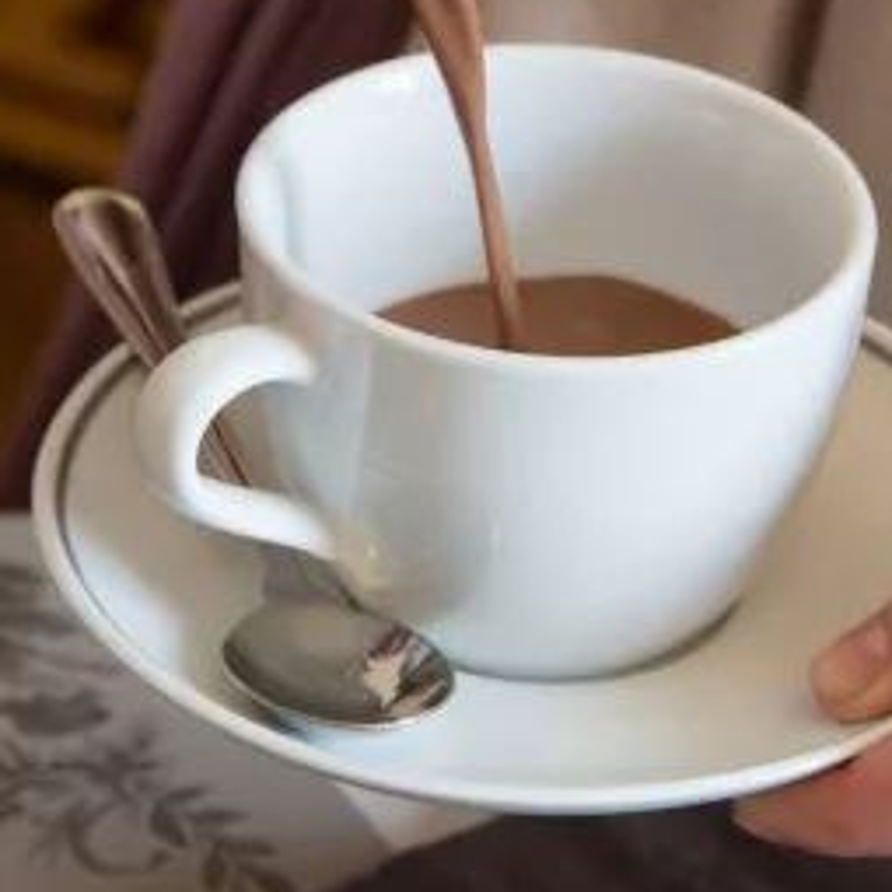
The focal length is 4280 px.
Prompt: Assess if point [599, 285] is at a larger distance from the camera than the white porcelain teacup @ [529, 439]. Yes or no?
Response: yes

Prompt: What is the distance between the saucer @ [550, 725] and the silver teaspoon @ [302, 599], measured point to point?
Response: 4.5 cm

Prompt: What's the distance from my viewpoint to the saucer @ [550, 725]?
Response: 66.1 cm

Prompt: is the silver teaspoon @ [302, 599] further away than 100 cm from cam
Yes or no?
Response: no

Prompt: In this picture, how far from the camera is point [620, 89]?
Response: 73.2 cm

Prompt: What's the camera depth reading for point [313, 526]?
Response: 66.8 cm

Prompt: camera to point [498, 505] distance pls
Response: 64.9 cm

